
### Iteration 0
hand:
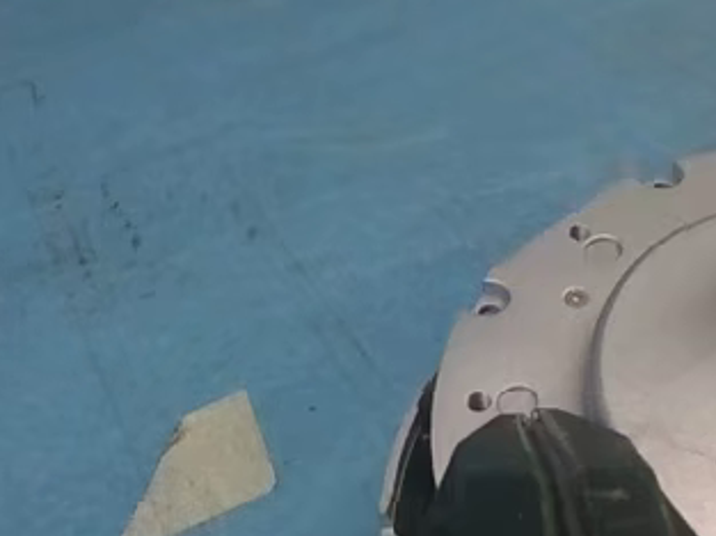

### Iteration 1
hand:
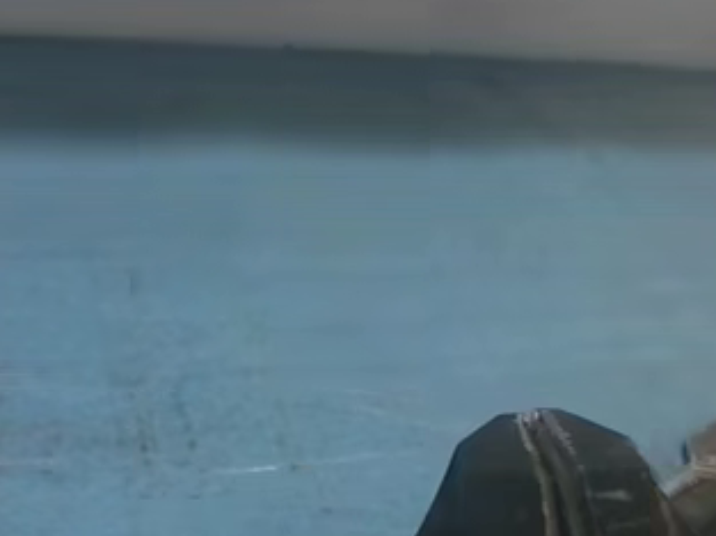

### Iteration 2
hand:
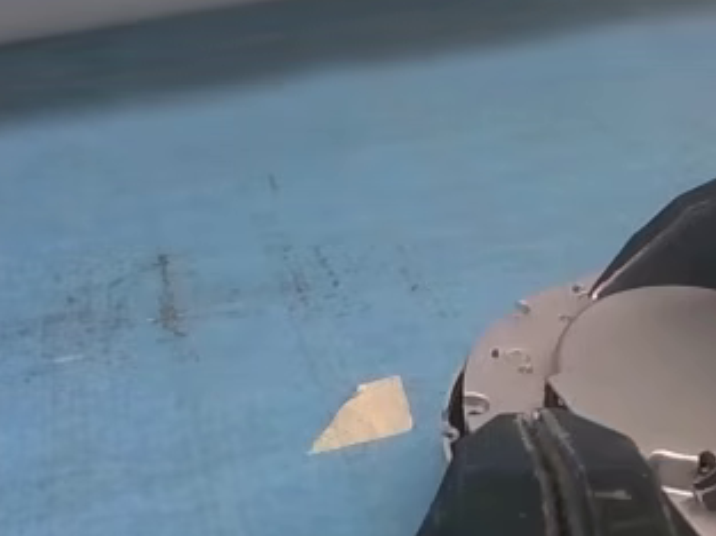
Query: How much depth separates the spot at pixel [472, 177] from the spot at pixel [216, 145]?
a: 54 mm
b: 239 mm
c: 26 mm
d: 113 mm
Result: a
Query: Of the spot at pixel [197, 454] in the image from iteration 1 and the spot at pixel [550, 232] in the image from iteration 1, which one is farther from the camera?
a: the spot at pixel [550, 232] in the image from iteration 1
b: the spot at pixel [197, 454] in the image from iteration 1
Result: a
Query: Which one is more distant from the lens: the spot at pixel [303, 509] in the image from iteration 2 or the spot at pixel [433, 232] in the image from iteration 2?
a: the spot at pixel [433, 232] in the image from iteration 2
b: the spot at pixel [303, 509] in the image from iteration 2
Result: a
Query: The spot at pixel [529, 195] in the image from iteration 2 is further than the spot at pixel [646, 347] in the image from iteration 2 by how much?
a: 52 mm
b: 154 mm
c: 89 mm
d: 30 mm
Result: b
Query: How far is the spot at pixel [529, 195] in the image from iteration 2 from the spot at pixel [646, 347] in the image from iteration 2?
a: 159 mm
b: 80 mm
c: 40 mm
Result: a
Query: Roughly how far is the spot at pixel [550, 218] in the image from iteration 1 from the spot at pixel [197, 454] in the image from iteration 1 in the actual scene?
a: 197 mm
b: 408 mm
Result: a
